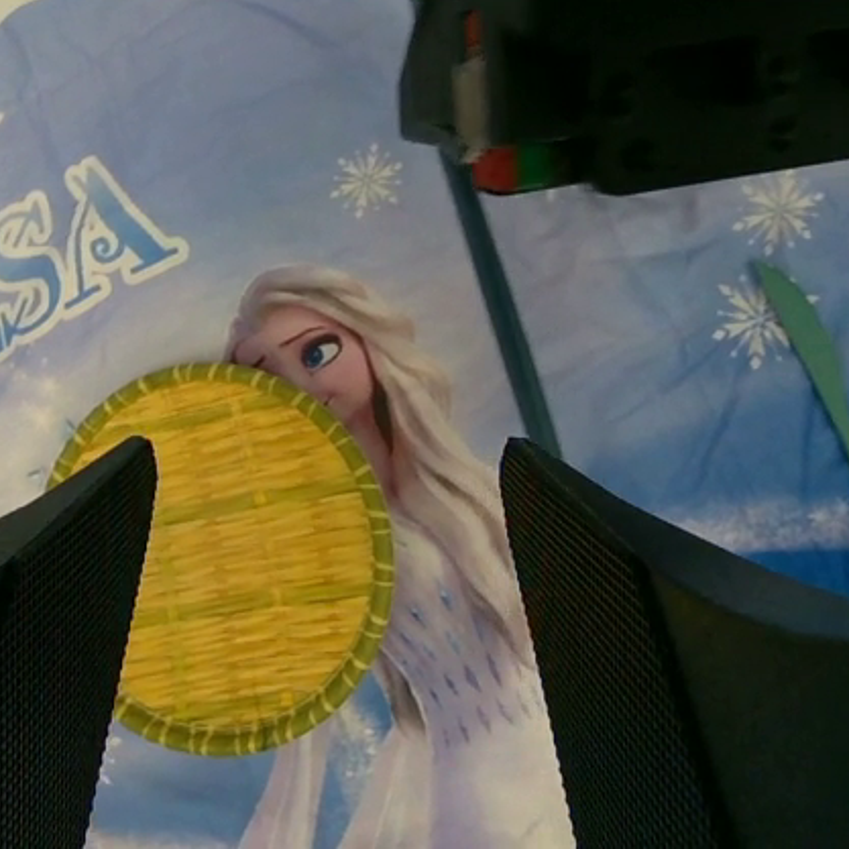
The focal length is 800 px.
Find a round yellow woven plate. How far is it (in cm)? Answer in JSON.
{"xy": [245, 564], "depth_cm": 37.5}
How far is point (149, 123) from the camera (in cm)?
40.9
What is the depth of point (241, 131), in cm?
39.5
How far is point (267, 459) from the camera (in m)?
0.371
